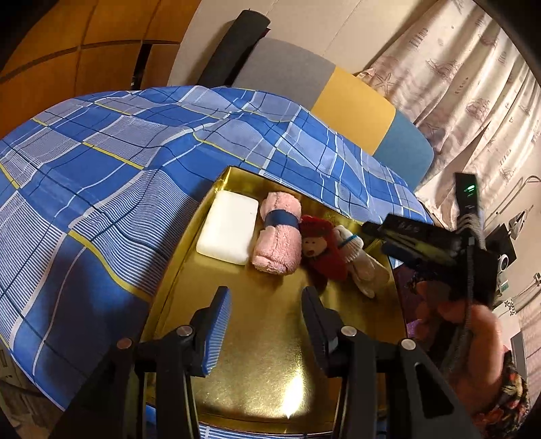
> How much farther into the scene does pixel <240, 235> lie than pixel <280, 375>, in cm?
6.5 cm
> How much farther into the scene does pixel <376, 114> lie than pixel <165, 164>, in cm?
52.1 cm
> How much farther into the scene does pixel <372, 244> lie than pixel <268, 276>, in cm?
8.9 cm
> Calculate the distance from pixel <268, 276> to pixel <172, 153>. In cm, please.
23.6 cm
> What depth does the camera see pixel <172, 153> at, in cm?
28.6 cm
